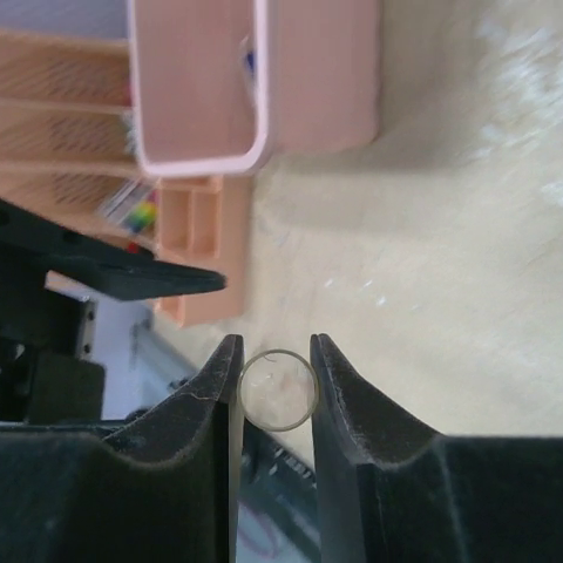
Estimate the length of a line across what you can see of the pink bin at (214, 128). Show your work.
Real size ≈ 23.1 cm
Edge pixels: (133, 88), (378, 88)
Size in pixels = 378 − 133 = 245 px
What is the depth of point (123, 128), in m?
0.793
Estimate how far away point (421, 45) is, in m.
0.407
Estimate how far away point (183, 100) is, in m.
0.510
